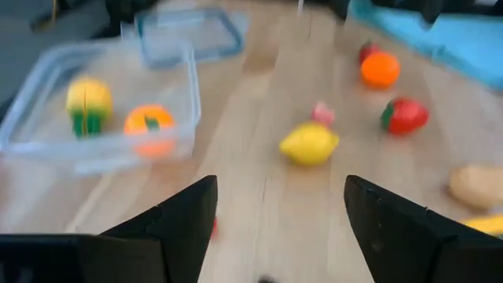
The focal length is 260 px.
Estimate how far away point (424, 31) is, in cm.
49.1
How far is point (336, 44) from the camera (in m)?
0.46
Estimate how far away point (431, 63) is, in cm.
43.5
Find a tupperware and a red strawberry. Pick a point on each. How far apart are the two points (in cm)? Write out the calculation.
Tupperware: at (102, 149), depth ≈ 22.1 cm
Red strawberry: at (404, 117), depth ≈ 29.2 cm
Offset in the image plane ≈ 30.8 cm
Depth offset = 29.2 − 22.1 = 7.1 cm
Straight-line distance = √(offset in the image plane² + depth offset²) = √(30.8² + 7.1²) = 31.6 cm
